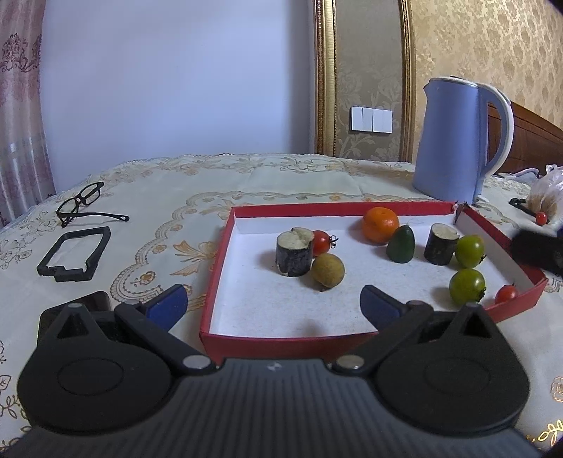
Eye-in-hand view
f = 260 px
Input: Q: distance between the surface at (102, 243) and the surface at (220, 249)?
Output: Around 18.0 cm.
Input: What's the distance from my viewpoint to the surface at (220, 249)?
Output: Around 22.2 cm.
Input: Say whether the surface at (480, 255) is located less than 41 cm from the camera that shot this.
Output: Yep.
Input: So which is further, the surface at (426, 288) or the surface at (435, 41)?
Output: The surface at (435, 41).
